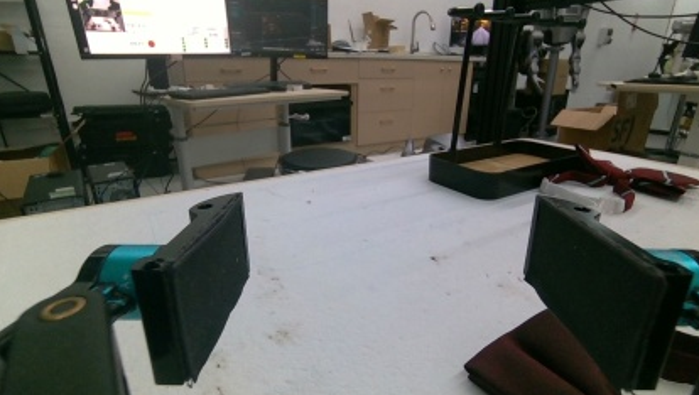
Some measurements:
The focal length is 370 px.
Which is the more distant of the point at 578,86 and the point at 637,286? the point at 578,86
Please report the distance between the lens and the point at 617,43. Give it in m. approximately 3.66m
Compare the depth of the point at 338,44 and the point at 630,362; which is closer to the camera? the point at 630,362
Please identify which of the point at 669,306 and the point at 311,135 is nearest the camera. the point at 669,306
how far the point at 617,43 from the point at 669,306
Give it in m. approximately 4.75m
